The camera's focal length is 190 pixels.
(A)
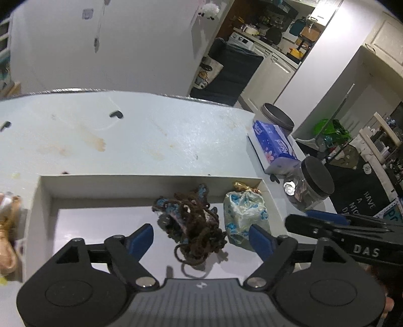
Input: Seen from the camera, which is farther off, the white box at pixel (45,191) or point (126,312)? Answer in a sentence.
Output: Between point (126,312) and the white box at pixel (45,191), the one that lies farther from the camera is the white box at pixel (45,191).
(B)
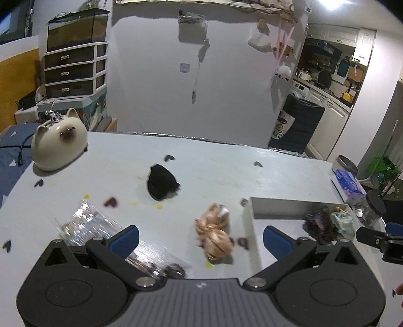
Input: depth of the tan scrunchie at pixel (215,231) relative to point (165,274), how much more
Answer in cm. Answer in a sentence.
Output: With point (165,274) set to zero depth, the tan scrunchie at pixel (215,231) sits at 6.4 cm.
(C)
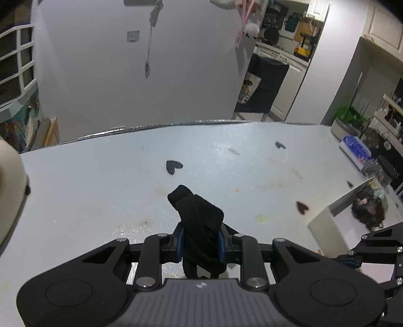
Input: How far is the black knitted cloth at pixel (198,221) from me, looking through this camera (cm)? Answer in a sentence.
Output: The camera sees the black knitted cloth at pixel (198,221) at a depth of 13.2 cm.
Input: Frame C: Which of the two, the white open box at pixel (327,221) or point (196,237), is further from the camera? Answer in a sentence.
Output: Comparing point (196,237) and the white open box at pixel (327,221), the more distant object is the white open box at pixel (327,221).
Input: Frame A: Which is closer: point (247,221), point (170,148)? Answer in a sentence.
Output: The nearer to the camera, of point (247,221) and point (170,148), is point (247,221).
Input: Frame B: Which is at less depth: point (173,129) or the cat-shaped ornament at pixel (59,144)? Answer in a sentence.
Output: Of the two, point (173,129) and the cat-shaped ornament at pixel (59,144), the one nearest the camera is the cat-shaped ornament at pixel (59,144).
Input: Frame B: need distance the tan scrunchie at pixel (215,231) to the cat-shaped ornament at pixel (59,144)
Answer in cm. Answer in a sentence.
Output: As the crow flies, the tan scrunchie at pixel (215,231) to the cat-shaped ornament at pixel (59,144) is 40.7 cm.
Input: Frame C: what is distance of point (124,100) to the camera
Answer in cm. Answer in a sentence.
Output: By my estimate, point (124,100) is 82.6 cm from the camera.
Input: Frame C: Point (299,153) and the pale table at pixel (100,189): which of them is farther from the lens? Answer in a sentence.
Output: Of point (299,153) and the pale table at pixel (100,189), the more distant from the viewpoint is point (299,153).
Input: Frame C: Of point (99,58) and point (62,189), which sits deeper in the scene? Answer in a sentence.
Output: For point (99,58) versus point (62,189), the deeper object is point (99,58).
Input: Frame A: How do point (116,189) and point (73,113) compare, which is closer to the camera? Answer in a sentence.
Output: In the depth comparison of point (116,189) and point (73,113), the closer one is point (116,189).
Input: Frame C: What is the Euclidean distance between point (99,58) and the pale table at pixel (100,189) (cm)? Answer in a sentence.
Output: Point (99,58) and the pale table at pixel (100,189) sit about 74.9 cm from each other.
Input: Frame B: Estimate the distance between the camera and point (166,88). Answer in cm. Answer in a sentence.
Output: Point (166,88) sits 100.7 cm from the camera.
